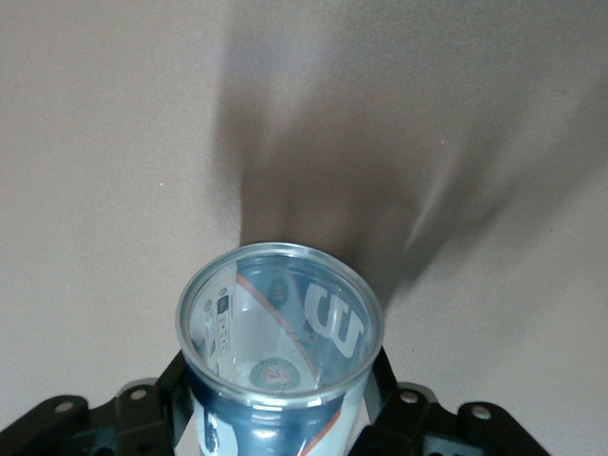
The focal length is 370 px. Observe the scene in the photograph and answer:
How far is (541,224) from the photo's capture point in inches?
5.58

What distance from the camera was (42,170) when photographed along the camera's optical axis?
169 millimetres

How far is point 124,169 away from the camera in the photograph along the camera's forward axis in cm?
16.2

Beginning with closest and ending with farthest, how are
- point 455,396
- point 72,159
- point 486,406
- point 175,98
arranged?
point 486,406, point 175,98, point 72,159, point 455,396

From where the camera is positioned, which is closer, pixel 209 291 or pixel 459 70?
pixel 459 70

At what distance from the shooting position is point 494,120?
12.5 cm

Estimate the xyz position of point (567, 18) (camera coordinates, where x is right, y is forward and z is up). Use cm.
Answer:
(7.7, 10.8, 6.3)

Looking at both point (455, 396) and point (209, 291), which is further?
point (455, 396)

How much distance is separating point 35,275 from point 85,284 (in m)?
0.031

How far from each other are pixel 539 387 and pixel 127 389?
19.0 cm

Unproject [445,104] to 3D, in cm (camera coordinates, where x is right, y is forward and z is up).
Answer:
(4.7, 12.6, 4.4)

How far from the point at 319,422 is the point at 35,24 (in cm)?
17.4

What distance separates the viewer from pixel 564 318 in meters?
0.162

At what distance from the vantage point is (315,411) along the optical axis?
117 millimetres

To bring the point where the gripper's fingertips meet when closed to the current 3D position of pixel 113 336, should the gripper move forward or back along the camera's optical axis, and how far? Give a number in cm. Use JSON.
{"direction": "forward", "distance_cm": 6.1}

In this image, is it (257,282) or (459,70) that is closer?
(459,70)

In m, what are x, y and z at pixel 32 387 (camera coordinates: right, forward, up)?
(-0.205, 0.273, -0.116)

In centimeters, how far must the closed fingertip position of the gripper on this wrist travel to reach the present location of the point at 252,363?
2.0

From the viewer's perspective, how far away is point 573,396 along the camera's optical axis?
185 mm

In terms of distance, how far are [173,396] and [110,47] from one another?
127 millimetres

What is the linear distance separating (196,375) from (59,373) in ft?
0.675

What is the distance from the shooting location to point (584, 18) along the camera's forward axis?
107 millimetres

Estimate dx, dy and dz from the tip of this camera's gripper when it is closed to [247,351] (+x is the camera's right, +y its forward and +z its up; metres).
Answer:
(-0.018, 0.010, 0.005)

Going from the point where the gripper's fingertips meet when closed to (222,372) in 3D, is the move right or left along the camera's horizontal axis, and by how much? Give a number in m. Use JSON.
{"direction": "left", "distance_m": 0.028}

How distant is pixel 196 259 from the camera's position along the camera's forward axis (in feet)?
0.596

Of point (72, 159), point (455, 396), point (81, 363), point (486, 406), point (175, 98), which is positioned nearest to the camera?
point (486, 406)
